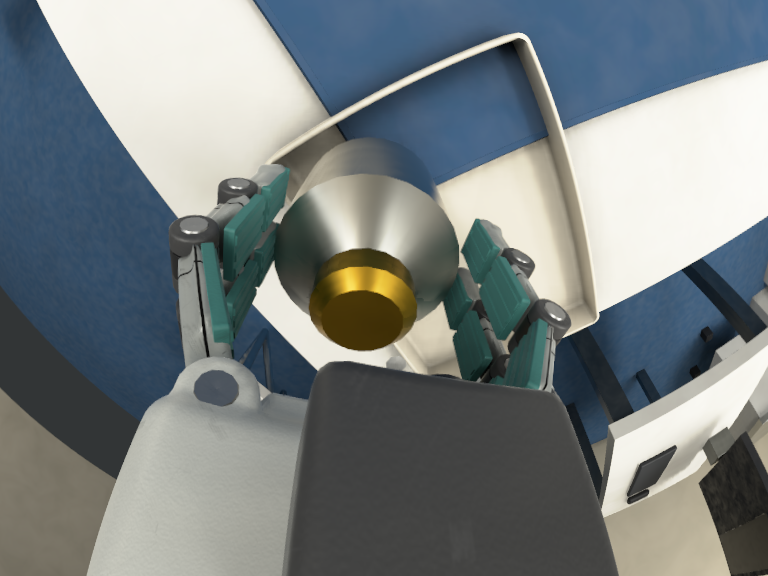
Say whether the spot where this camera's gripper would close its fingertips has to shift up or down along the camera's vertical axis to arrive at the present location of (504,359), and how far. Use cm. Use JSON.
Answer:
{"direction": "down", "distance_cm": 4.3}

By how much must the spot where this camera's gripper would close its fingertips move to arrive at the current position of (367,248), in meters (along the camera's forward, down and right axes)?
(-0.019, 0.001, -0.001)

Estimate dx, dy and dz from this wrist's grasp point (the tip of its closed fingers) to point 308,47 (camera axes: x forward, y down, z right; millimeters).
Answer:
(38, -145, -45)

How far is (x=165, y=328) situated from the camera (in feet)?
4.480

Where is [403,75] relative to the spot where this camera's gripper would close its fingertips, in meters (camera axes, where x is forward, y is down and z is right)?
(0.052, -0.127, 0.019)

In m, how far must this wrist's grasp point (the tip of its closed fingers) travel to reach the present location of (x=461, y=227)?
0.154

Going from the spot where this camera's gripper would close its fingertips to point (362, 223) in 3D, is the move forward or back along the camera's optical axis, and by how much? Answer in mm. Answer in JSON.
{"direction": "back", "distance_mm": 18}

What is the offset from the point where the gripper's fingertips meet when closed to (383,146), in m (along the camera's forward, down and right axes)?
(0.029, -0.062, 0.005)

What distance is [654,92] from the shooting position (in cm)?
18.9

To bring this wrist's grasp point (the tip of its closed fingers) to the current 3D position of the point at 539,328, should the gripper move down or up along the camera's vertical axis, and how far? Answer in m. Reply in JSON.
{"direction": "down", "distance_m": 0.028}

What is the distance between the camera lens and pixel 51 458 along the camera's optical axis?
235.3 cm

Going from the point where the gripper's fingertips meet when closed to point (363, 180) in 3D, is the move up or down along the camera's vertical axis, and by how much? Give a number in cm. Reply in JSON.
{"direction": "up", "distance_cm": 2.7}

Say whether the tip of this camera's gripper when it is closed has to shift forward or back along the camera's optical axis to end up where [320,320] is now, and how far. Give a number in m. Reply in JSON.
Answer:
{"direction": "back", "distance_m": 0.023}

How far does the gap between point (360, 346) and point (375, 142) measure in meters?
0.118

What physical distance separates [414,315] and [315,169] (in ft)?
0.318

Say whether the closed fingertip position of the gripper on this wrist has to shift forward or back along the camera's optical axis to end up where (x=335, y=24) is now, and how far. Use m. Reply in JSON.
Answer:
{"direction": "forward", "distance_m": 0.029}

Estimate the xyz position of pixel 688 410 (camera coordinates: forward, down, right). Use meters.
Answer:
(0.582, 0.309, 0.767)

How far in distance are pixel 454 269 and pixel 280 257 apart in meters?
0.081

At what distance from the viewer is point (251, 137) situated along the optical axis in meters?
0.234

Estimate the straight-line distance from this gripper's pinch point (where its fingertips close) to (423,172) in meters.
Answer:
0.057
